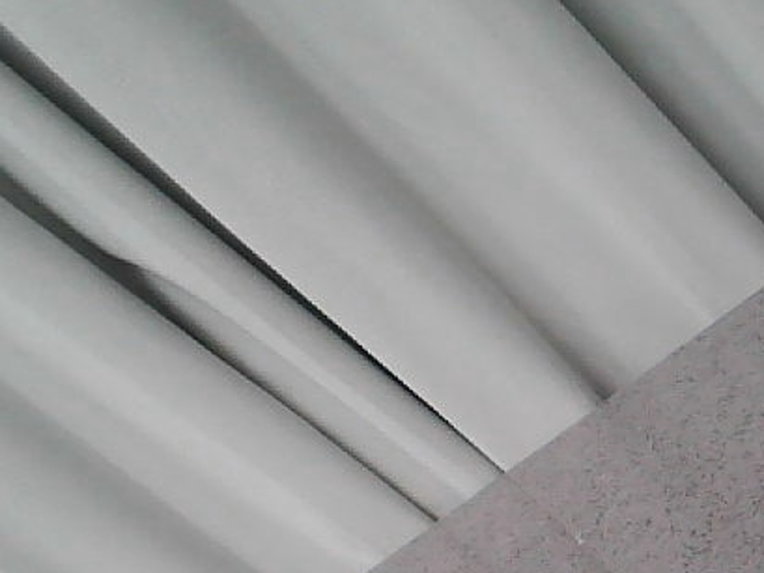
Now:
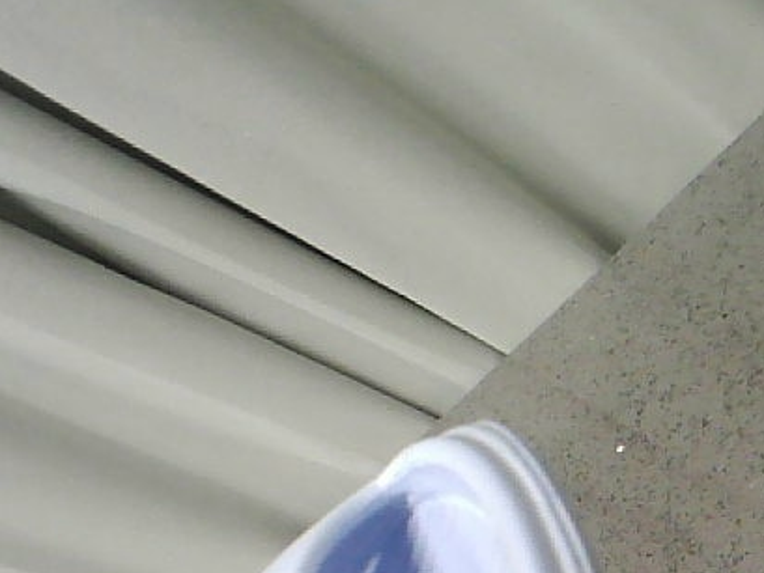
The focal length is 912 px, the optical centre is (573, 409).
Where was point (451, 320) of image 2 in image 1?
[462, 431]
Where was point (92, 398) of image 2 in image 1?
[150, 454]
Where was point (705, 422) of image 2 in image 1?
[648, 520]
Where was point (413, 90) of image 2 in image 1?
[467, 246]
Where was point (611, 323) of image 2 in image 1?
[592, 448]
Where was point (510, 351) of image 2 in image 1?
[508, 469]
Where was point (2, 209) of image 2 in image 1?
[129, 286]
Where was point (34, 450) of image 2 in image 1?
[88, 492]
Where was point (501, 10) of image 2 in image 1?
[544, 198]
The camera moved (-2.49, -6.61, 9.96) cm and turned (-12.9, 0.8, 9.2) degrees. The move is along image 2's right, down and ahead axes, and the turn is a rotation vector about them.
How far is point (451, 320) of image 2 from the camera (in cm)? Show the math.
Match in image 1: (462, 431)
Lens distortion: small
With the camera's turn undone = (462, 431) rotated by (12.9, -0.8, -9.2) degrees = (435, 243)
Parallax in y = 243 - 320 = -77 px
Pixels from centre = 243 - 409 = -166 px
Depth = (focal length * move down - pixels from centre * move ahead) / parallax = (912 * (-6.61) - (-166) * 9.96) / (-77) = (-6028.32 - (-1653.36)) / (-77) = -4374.96 / (-77) = 56.8 cm
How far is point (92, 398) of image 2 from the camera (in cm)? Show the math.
Match in image 1: (150, 454)
Lens distortion: small
With the camera's turn undone = (150, 454) rotated by (12.9, -0.8, -9.2) degrees = (128, 317)
Parallax in y = 317 - 398 = -81 px
Pixels from centre = 317 - 409 = -92 px
Depth = (focal length * move down - pixels from centre * move ahead) / parallax = (912 * (-6.61) - (-92) * 9.96) / (-81) = (-6028.32 - (-916.32)) / (-81) = -5112 / (-81) = 63.1 cm
